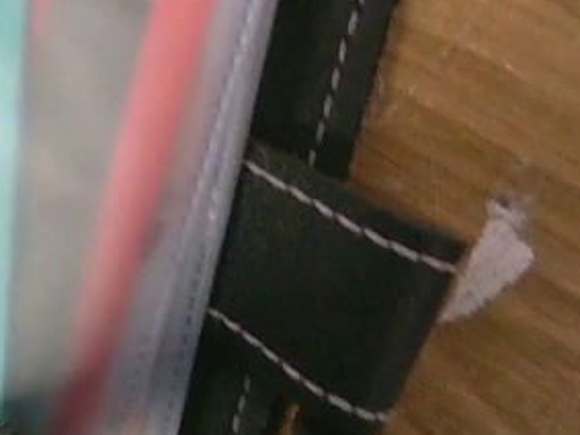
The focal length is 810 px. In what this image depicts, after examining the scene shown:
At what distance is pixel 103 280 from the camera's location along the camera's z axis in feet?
0.274

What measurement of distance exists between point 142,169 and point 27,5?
0.020 meters

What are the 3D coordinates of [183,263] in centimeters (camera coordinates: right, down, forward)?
(-1.1, 0.5, 8.3)

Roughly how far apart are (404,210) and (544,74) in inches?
0.77

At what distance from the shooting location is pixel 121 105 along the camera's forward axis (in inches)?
3.06

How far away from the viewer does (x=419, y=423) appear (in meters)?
0.097

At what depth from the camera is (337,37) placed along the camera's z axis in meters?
0.083

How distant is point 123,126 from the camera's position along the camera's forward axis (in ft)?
0.257

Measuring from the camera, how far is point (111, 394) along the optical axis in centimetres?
8.9

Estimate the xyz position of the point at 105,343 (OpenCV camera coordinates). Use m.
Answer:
(-0.020, 0.014, 0.086)

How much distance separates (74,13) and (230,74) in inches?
0.64

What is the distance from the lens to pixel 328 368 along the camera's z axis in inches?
3.26

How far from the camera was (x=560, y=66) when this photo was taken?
0.086 m

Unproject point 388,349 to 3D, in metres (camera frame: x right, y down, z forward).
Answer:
(0.009, 0.013, 0.081)

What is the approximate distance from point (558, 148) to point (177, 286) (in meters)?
0.042

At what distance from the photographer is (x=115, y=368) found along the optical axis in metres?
0.087

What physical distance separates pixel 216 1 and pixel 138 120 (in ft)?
0.045

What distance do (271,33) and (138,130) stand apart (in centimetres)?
1.7
